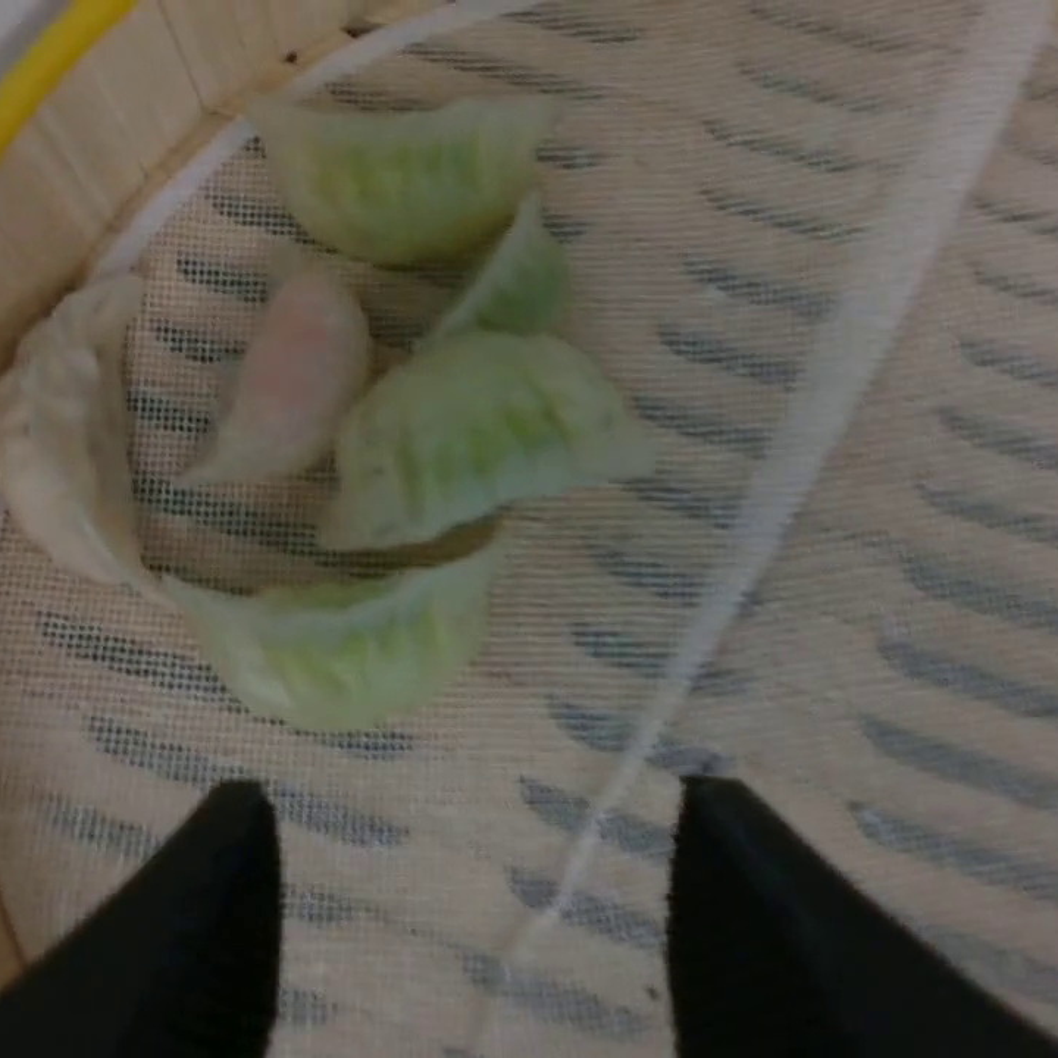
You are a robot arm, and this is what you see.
will need to grip the pale green dumpling at pixel (401,185), how wide is it

about 2.9 cm

For this image, determine the depth of the basket.

about 22.4 cm

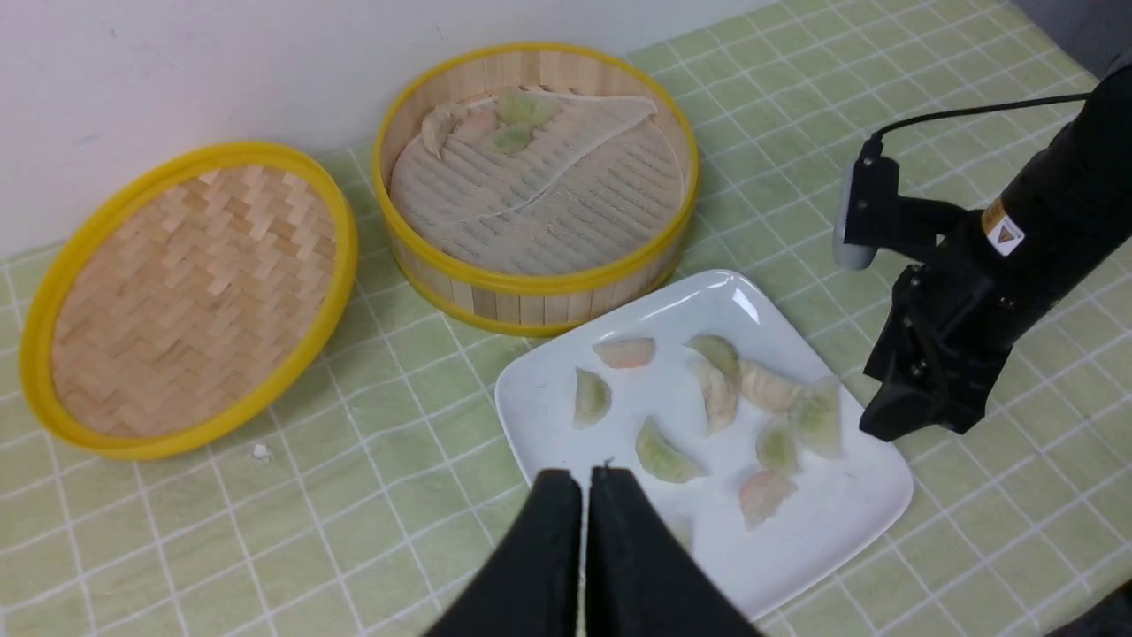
will need to grip the basket at pixel (513,303), how wide is it

about 25.2 cm

For this image, determine the depth of the plate at pixel (768,563).

about 52.9 cm

